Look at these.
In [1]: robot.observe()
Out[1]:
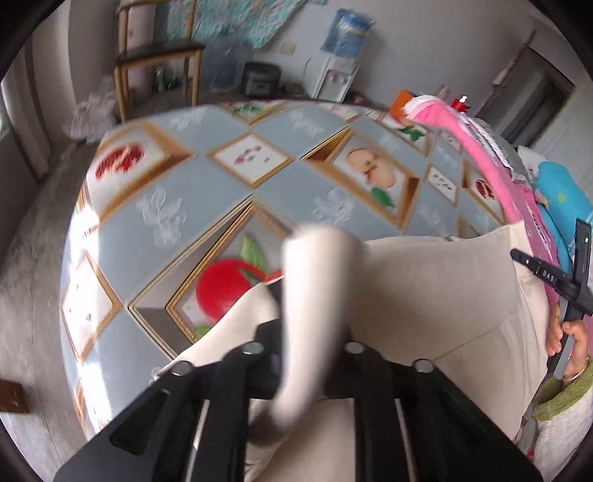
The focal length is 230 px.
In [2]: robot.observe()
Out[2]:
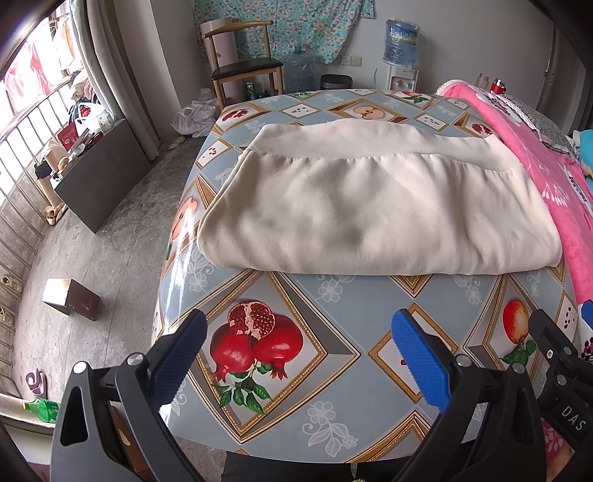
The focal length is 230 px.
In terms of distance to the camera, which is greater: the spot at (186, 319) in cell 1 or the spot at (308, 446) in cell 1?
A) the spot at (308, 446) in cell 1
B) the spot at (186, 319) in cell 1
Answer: B
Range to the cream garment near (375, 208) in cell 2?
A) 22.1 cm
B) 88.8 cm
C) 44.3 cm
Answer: A
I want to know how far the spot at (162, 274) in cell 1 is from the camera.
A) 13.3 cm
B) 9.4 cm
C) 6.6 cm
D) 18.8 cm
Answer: A
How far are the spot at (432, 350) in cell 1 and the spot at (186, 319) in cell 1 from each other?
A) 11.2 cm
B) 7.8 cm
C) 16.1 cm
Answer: C
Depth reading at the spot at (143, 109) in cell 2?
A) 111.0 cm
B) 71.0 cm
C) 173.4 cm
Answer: A
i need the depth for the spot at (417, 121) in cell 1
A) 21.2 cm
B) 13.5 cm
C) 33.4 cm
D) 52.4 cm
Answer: D
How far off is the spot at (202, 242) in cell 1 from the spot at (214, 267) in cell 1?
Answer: 2.2 cm
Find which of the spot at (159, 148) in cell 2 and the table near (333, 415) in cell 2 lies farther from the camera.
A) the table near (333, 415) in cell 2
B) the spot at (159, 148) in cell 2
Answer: B
